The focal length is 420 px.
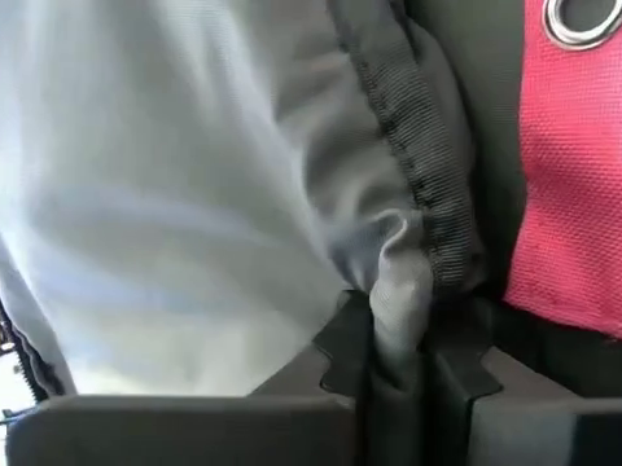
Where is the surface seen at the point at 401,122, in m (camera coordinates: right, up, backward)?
(0.020, 0.024, -0.089)

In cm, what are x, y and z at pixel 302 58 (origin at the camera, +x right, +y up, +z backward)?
(-0.2, 3.9, -9.6)

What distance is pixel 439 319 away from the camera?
8.4 cm

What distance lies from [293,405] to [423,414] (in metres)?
0.055

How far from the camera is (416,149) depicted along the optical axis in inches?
3.46

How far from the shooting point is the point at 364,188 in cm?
9.0

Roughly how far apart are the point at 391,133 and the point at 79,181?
0.113 metres

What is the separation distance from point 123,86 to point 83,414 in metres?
0.120

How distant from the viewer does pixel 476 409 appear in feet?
0.192

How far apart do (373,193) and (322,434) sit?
0.061 m

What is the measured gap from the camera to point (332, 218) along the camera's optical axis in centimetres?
9.2

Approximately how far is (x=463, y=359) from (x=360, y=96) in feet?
0.193

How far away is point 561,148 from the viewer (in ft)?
0.274

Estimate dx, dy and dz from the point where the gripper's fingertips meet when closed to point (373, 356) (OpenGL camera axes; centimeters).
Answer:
(-0.8, -0.4, 2.7)

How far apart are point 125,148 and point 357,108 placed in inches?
3.22

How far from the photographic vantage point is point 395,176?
0.089 m

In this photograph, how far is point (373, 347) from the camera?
82mm

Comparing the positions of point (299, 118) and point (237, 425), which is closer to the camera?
point (237, 425)

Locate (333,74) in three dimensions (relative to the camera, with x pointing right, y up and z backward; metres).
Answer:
(0.005, 0.036, -0.094)

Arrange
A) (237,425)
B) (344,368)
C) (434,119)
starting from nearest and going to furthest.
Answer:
1. (237,425)
2. (344,368)
3. (434,119)

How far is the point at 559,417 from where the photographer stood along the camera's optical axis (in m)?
0.040

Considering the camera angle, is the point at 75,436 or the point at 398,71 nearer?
the point at 75,436

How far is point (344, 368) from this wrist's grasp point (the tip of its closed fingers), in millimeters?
46

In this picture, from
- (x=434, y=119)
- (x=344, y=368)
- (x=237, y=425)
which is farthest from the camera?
(x=434, y=119)
